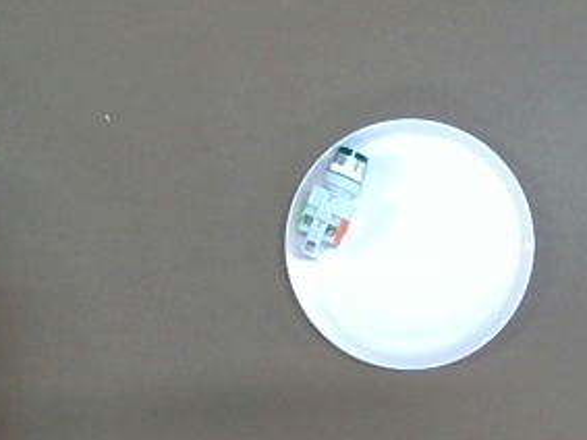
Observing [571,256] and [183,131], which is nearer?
[571,256]

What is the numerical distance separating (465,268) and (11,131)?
36.6 centimetres

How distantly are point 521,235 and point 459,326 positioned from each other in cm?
8.3

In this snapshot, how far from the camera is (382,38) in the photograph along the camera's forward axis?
0.622 metres

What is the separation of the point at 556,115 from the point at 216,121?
25.8 centimetres

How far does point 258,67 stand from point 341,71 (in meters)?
0.063

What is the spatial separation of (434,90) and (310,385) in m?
0.244

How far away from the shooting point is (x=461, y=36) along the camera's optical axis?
2.008 ft

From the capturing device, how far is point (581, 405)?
22.86 inches

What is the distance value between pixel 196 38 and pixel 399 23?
0.154 metres

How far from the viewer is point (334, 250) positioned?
61.6 cm

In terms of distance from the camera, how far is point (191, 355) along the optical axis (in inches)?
25.03

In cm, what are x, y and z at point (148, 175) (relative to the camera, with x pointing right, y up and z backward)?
(-10.9, 3.2, -64.9)

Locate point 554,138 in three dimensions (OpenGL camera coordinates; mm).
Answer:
(196, 62, -596)

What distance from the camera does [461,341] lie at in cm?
59.1

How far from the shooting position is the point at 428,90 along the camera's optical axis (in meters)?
0.614

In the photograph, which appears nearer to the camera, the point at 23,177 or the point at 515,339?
the point at 515,339

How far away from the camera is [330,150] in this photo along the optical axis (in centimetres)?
60.6

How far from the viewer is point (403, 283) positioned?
60.7 cm

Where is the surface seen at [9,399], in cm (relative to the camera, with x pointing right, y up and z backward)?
(-22.3, -14.4, -66.0)
